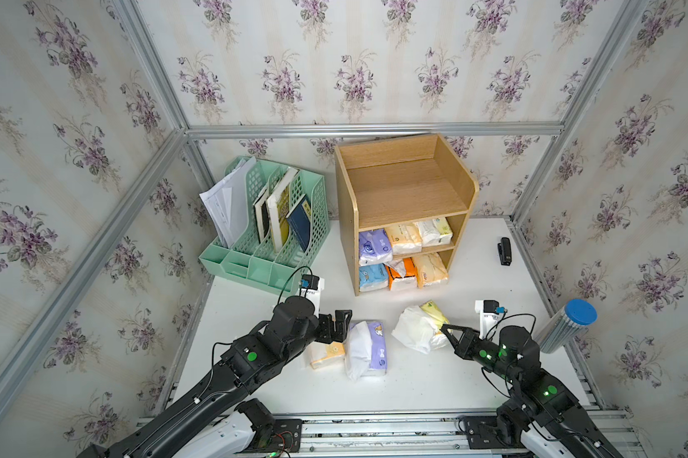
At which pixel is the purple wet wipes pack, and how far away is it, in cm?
(375, 246), 85.3 cm
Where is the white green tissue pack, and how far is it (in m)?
(434, 231), 0.887 m
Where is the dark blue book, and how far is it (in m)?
(300, 218), 1.030 m
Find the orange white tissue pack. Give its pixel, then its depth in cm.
(402, 274), 92.5 cm
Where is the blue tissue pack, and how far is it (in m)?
(372, 277), 0.982 m
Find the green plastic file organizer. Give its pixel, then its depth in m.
(288, 231), 1.029 m
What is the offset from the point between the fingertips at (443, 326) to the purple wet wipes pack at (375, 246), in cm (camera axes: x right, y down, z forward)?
-17.2, -20.3, 7.7
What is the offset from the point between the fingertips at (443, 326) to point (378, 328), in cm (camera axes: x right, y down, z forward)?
-16.2, 3.1, 9.6
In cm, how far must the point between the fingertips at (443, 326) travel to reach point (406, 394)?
21.9
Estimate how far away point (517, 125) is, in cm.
97.5
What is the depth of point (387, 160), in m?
0.92
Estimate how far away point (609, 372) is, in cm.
83.2
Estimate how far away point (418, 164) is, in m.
0.93
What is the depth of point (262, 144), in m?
1.03
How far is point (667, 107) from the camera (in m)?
0.68
